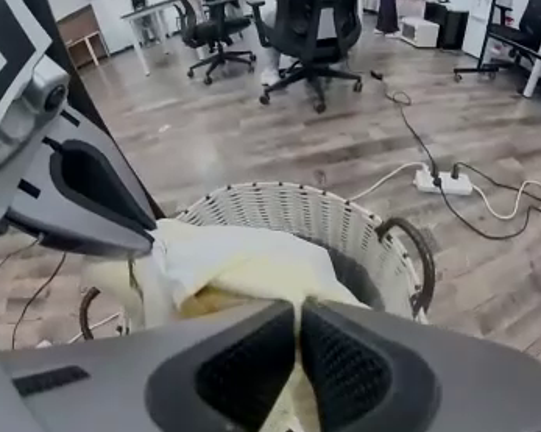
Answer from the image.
The distance between the lens and the point at (345, 122) is 114 centimeters.
Looking at the point at (153, 159) and the point at (491, 262), the one further back is the point at (153, 159).
The point at (510, 158) is at a depth of 78 centimeters.
The point at (502, 63) has a depth from the camera of 131 centimeters.
